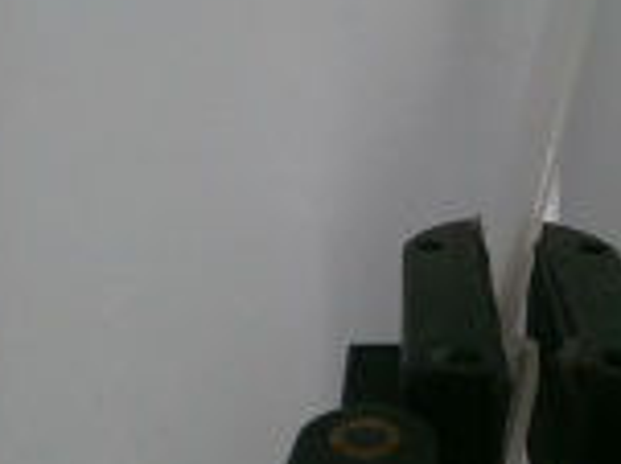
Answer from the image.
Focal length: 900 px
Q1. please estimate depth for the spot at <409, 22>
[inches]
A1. 6

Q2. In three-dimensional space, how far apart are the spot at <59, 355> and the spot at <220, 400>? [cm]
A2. 2

